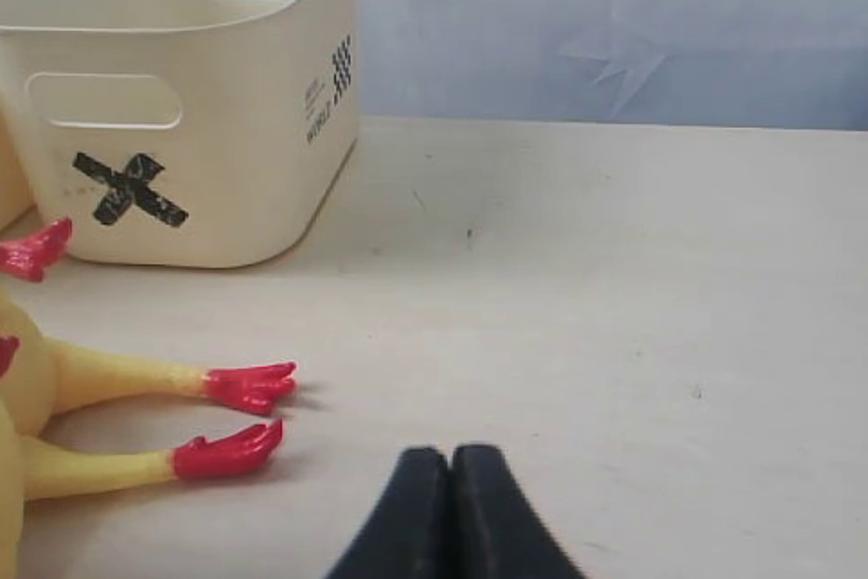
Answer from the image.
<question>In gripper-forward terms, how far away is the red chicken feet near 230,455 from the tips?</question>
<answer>21.6cm</answer>
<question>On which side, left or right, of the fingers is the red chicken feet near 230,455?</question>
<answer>left</answer>
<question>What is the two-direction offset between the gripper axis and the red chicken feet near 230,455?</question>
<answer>left 8.7cm, then down 12.5cm</answer>
